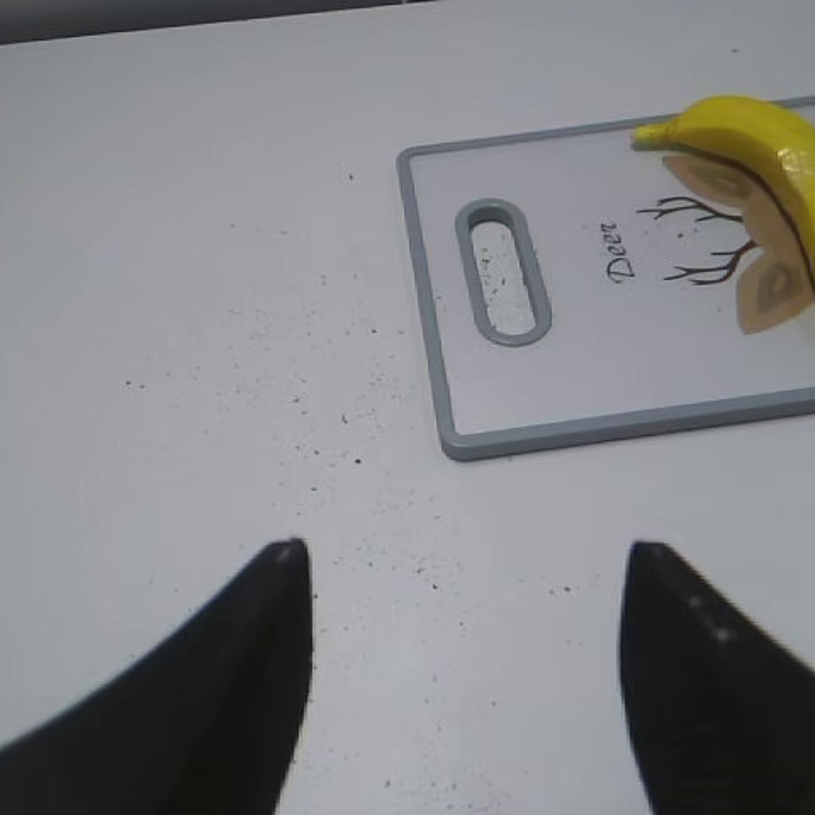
**Question:** Relative to the banana, is the camera's pointing error a rightward one?
**Answer:** No

**Question:** Hand placement for shoving the banana away from the gripper: right or left side of it, from the camera's view?
**Answer:** Left

**Question:** If you stood where the camera is, facing the same way, which way, right or left, would you turn your head to look straight at the cutting board located at (647, 318)?
**Answer:** Right

